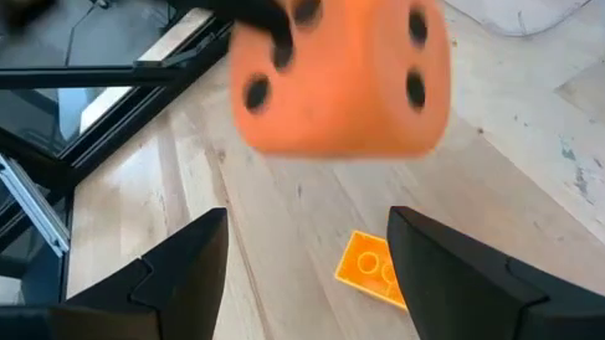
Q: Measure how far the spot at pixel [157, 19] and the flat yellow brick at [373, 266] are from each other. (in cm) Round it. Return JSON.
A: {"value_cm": 295}
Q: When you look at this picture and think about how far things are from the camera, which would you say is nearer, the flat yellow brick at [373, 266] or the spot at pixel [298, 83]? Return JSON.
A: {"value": "spot at pixel [298, 83]"}
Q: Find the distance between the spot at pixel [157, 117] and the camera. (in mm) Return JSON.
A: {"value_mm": 517}
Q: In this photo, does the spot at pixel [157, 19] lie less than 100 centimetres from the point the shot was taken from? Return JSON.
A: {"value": false}
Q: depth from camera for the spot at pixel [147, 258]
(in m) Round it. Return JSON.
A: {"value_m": 0.07}
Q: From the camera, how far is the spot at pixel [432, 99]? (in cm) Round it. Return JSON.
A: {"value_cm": 17}
